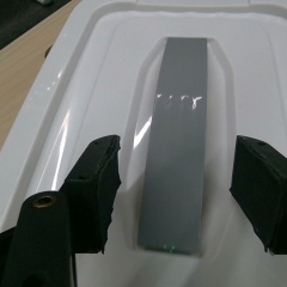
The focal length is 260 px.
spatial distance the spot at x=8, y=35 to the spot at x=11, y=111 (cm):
144.7
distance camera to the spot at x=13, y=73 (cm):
36.0
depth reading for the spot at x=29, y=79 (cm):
35.0
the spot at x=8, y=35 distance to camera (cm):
150.4
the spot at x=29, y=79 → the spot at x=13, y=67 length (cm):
3.9
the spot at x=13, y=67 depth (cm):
36.7
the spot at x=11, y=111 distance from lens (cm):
32.4
